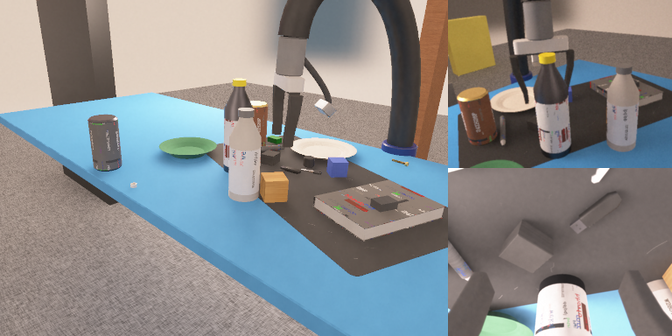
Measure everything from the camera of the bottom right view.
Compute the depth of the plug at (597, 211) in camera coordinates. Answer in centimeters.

It's roughly 13.7 centimeters from the lens.

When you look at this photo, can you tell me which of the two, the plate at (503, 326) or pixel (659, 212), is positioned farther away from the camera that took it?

The plate at (503, 326), it's more distant.

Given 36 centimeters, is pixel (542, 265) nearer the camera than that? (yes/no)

yes

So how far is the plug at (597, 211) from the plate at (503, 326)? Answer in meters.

It comes to 0.282 meters.

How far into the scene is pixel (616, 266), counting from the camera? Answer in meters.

Roughly 0.199 meters from the viewpoint.

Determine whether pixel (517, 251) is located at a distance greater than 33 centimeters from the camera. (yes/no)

no

